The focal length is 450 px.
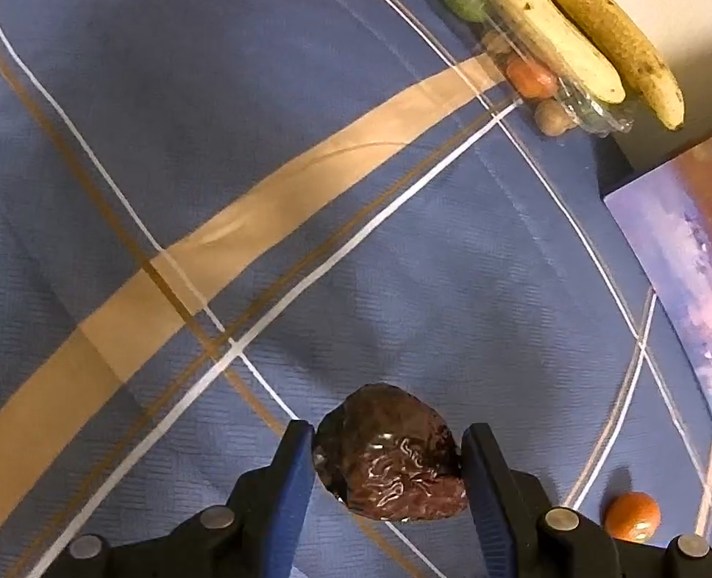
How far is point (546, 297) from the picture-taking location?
0.810 feet

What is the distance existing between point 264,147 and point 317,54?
0.07 m

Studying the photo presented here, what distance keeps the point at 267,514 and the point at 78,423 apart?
9.3cm

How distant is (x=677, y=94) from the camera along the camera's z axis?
24.3cm

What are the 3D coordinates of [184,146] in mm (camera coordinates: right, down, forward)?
(-70, -58, 169)

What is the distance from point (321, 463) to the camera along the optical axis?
109mm

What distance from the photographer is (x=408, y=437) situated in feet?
0.35

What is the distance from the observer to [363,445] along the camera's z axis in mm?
103

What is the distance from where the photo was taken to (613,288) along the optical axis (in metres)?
0.29

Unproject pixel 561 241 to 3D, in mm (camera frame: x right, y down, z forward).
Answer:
(132, -32, 268)

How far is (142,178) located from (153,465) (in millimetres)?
106

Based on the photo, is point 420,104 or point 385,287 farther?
point 420,104

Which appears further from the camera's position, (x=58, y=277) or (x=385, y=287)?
(x=385, y=287)

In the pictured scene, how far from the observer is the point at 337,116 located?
0.21 m

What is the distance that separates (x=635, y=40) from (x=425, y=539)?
0.34m

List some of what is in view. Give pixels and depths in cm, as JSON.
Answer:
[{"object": "blue checked cloth", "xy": [81, 162], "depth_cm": 14.7}, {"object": "dark wrinkled date-like fruit", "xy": [391, 471], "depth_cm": 10.3}]

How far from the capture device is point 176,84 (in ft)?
0.57

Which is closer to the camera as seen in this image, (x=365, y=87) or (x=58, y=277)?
(x=58, y=277)
